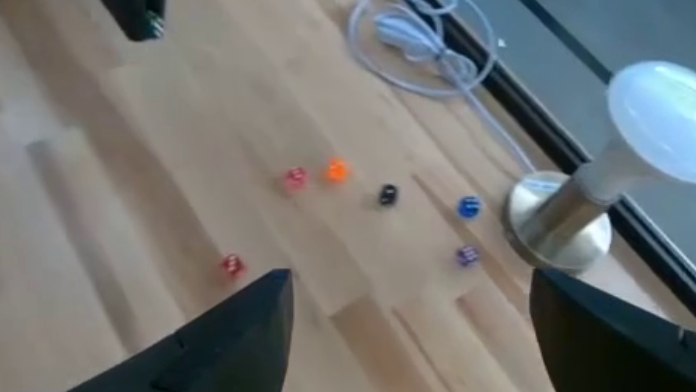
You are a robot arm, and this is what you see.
Which object, point (611, 256) or the white ball-topped metal stand seen at (627, 155), has more distance to the camera?
A. the white ball-topped metal stand seen at (627, 155)
B. point (611, 256)

B

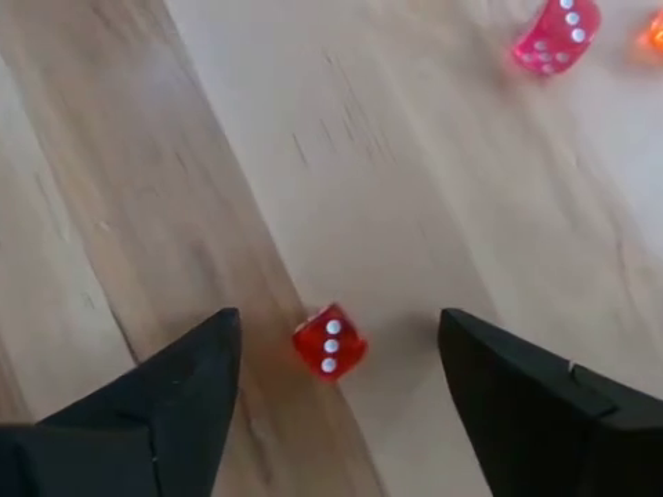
Which object, point (506, 410) or point (90, 275), has more distance to the camera?
A. point (90, 275)
B. point (506, 410)

A

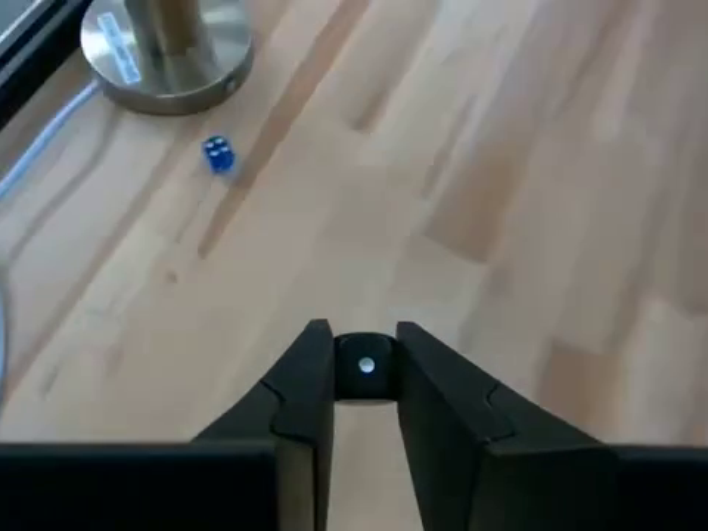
Which object, point (323, 279) or point (642, 152), has more distance to the camera?
A. point (642, 152)
B. point (323, 279)

A

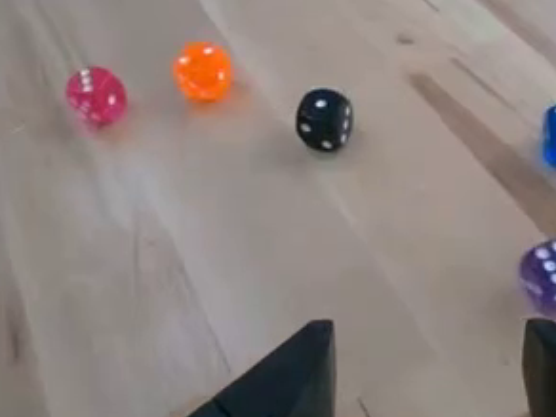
Which object, the orange die seen at (202, 73) or point (216, 347), has more distance to the camera?
A. the orange die seen at (202, 73)
B. point (216, 347)

A

